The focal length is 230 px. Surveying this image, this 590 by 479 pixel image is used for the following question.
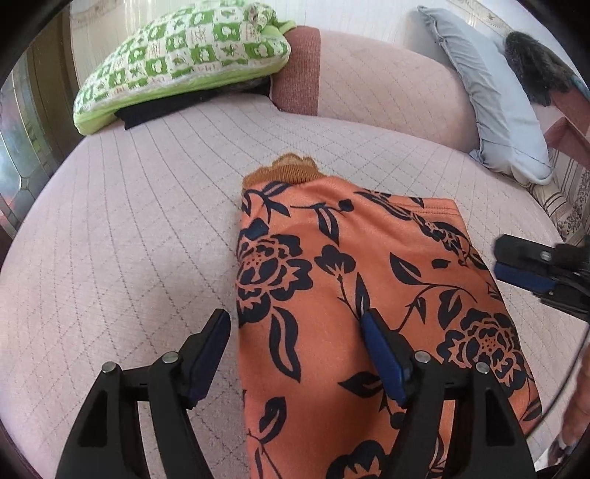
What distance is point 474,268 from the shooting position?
146 millimetres

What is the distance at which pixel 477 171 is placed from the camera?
0.378 m

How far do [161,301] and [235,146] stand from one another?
0.239 meters

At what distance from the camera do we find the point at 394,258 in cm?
14.9

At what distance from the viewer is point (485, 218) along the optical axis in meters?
0.271

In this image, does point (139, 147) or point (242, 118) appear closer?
point (139, 147)

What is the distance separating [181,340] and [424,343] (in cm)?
16.6

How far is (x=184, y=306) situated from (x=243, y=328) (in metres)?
0.076

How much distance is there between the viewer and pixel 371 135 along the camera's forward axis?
1.230 feet

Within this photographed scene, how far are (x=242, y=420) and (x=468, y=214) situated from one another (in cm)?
38.0

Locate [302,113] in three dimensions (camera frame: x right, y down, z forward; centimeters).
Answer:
(1.8, -30.5, 42.5)

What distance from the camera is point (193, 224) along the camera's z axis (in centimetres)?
20.7

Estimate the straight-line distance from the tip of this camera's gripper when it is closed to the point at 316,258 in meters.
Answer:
0.034

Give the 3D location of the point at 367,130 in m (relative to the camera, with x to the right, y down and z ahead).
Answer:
(0.147, -0.246, 0.387)

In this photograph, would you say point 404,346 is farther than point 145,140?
No

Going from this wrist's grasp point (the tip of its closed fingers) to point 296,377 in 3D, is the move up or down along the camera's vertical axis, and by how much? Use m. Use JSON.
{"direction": "down", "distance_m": 0.023}

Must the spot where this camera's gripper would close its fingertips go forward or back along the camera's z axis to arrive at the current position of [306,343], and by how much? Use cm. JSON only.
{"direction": "back", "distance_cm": 2.9}

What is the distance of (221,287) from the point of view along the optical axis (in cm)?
17.4

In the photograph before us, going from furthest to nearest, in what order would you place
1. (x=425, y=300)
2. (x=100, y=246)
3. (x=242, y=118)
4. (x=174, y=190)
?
(x=242, y=118), (x=174, y=190), (x=100, y=246), (x=425, y=300)

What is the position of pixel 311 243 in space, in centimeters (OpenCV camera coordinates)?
(1.1, -0.6, 14.4)

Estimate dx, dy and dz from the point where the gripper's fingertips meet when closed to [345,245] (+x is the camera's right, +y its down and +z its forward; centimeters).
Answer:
(3.5, -4.0, 1.9)

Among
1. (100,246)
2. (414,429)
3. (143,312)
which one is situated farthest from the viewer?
(100,246)

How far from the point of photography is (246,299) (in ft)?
0.401

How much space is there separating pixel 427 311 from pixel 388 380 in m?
0.072

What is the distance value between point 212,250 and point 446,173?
1.337 ft

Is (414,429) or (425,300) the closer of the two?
(414,429)

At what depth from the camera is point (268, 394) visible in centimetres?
9.1
